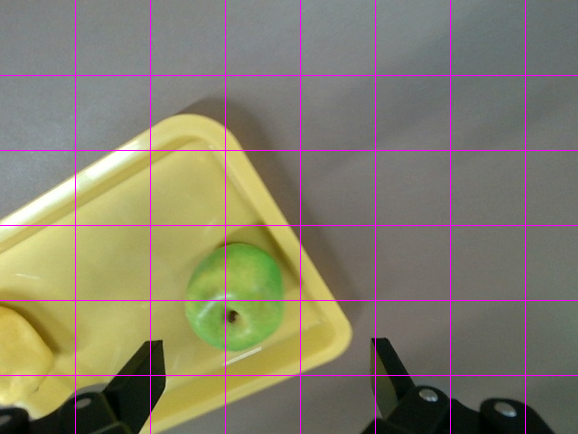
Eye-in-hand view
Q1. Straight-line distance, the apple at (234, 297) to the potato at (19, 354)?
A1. 21.3 cm.

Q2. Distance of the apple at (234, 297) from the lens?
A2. 25.8 cm.

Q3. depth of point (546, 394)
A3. 43.5 cm.

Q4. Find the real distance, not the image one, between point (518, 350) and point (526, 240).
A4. 15.2 cm.

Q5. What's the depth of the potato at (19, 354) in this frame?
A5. 30.6 cm.

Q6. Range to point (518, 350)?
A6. 39.6 cm.

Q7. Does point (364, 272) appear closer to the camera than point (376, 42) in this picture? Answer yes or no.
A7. No.

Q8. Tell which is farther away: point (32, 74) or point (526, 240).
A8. Point (526, 240).

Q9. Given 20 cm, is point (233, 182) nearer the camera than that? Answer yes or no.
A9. No.

